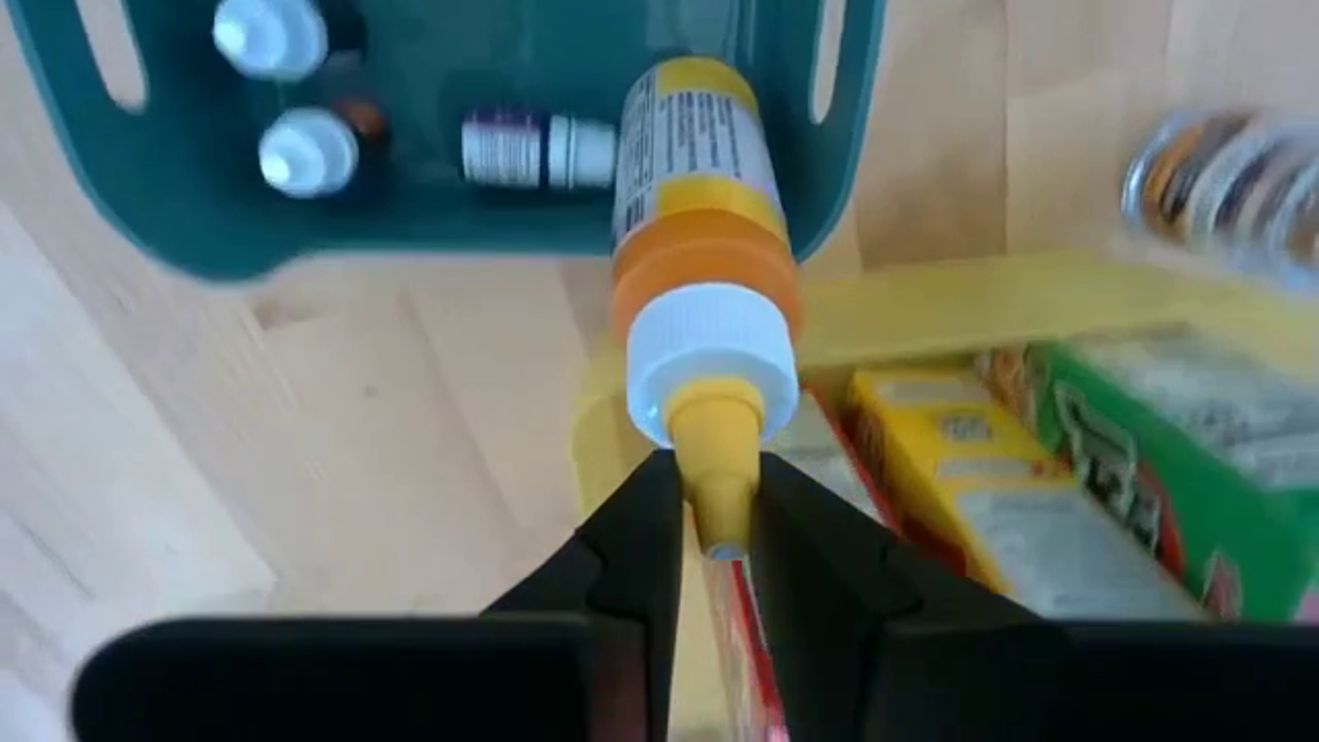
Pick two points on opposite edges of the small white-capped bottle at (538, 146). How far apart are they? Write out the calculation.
Actual size ≈ 1.9 cm
Opposite edges: (534, 189), (542, 115)
Size in the image = √((542 - 534)² + (189 - 115)²) = 74 px
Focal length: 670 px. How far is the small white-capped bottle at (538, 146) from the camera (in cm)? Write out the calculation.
Distance from the camera = focal length × actual size / size in the image = 670 × 1.9 / 74 = 17.2 cm
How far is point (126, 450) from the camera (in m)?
0.23
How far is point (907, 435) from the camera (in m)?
0.19
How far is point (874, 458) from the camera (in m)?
0.20
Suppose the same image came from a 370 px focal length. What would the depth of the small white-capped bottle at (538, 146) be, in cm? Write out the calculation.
Distance from the camera = focal length × actual size / size in the image = 370 × 1.9 / 74 = 9.5 cm
